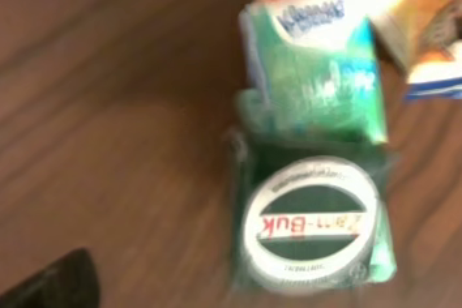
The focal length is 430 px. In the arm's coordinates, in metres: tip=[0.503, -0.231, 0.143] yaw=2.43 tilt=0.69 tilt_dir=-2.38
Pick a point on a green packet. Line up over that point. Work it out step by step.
Green packet: at (311, 247)
Going straight down, the gripper lands at: (270, 259)
Offset right in the picture ≈ 0.018 m
Offset up in the picture ≈ 0.005 m
Picture right, in the arm's axes = (cos(yaw), sin(yaw)) = (cos(2.43), sin(2.43)) = (-0.757, 0.653)
Picture up, in the arm's axes = (-sin(yaw), cos(yaw)) = (-0.653, -0.757)
Move = offset right × picture right + offset up × picture up = 0.018 × (-0.757, 0.653) + 0.005 × (-0.653, -0.757) = (-0.017, 0.008) m
Target = tip + move = (0.503, -0.231) + (-0.017, 0.008) = (0.486, -0.223) m
Distance to move = √((-0.017)² + 0.008²) = 0.019 m
Already lined up (within 0.02 m)? 0.019 < 0.02, so yes
